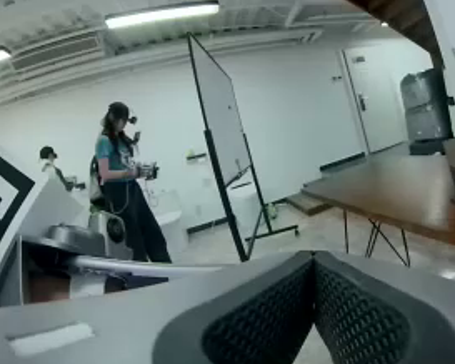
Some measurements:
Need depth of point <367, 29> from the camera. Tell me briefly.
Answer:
The estimated depth of point <367, 29> from the camera is 351.3 cm.
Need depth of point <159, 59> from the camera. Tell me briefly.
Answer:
The estimated depth of point <159, 59> from the camera is 331.1 cm.
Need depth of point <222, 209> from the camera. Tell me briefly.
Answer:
The estimated depth of point <222, 209> from the camera is 372.3 cm.
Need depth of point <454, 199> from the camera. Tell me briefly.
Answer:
The estimated depth of point <454, 199> from the camera is 47.2 cm.
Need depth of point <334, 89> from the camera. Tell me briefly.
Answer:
The estimated depth of point <334, 89> from the camera is 363.7 cm.
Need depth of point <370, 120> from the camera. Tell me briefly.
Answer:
The estimated depth of point <370, 120> from the camera is 372.7 cm.
